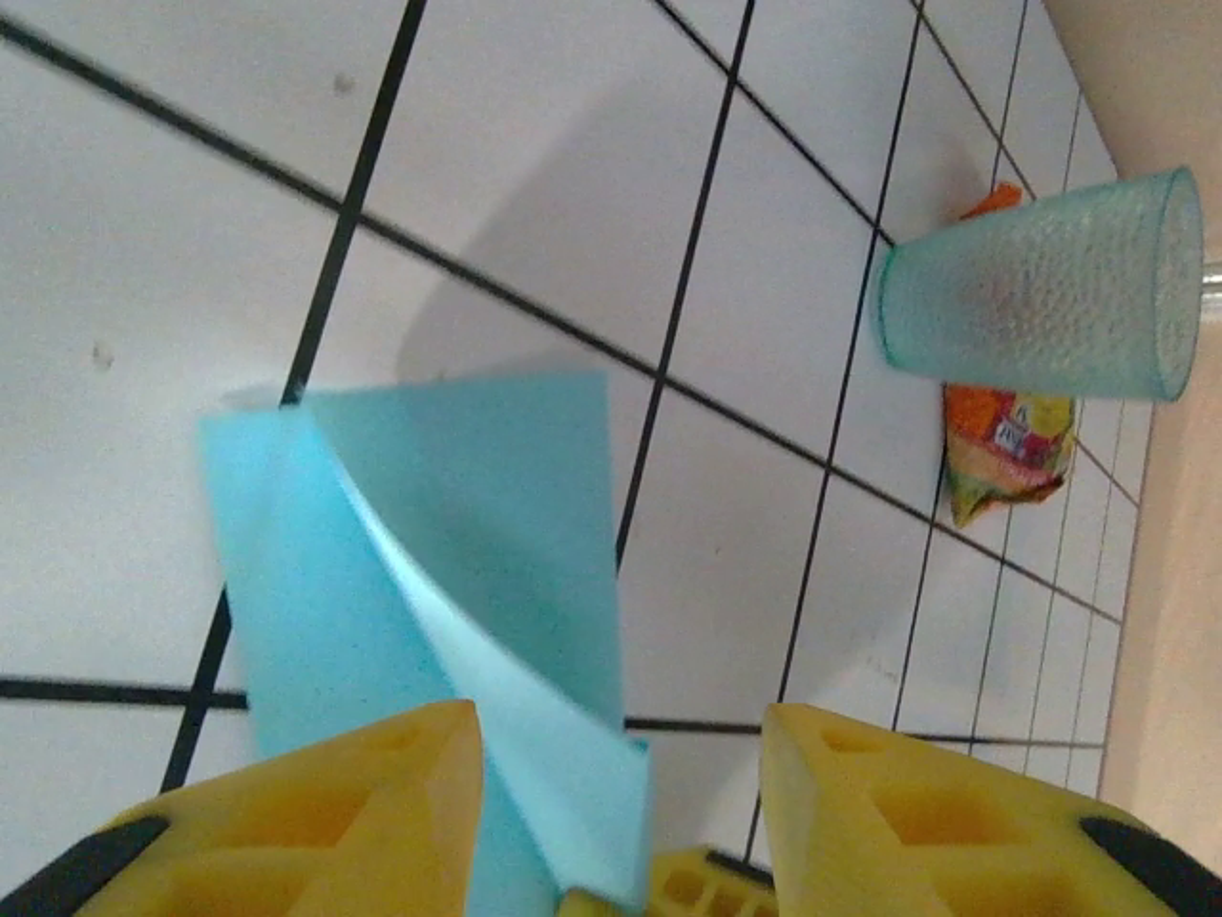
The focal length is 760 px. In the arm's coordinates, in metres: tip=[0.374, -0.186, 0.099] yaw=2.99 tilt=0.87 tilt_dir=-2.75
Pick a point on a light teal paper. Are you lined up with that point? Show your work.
Light teal paper: pixel (417, 535)
Where the gripper would land if lowered vertically: (316, 612)
Offset right in the image ≈ 0.023 m
Offset up in the image ≈ 0.014 m
Image right, in the arm's axes = (cos(yaw), sin(yaw)) = (cos(2.99), sin(2.99)) = (-0.989, 0.151)
Image up, in the arm's axes = (-sin(yaw), cos(yaw)) = (-0.151, -0.989)
Move = offset right × image right + offset up × image up = 0.023 × (-0.989, 0.151) + 0.014 × (-0.151, -0.989) = (-0.025, -0.010) m
New position = tip + move = (0.374, -0.186) + (-0.025, -0.010) = (0.349, -0.196) m
Length of the move = √((-0.025)² + (-0.010)²) = 0.027 m
Lined up (within 0.02 m)? 0.027 ≥ 0.02, so no
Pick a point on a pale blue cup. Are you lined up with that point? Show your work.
Pale blue cup: pixel (1066, 295)
Where the gripper would land if lowered vertically: (316, 612)
Offset right in the image ≈ 0.216 m
Offset up in the image ≈ 0.081 m
Image right, in the arm's axes = (cos(yaw), sin(yaw)) = (cos(2.99), sin(2.99)) = (-0.989, 0.151)
Image up, in the arm's axes = (-sin(yaw), cos(yaw)) = (-0.151, -0.989)
Move = offset right × image right + offset up × image up = 0.216 × (-0.989, 0.151) + 0.081 × (-0.151, -0.989) = (-0.226, -0.047) m
New position = tip + move = (0.374, -0.186) + (-0.226, -0.047) = (0.148, -0.233) m
Length of the move = √((-0.226)² + (-0.047)²) = 0.231 m
Lined up (within 0.02 m)? 0.231 ≥ 0.02, so no
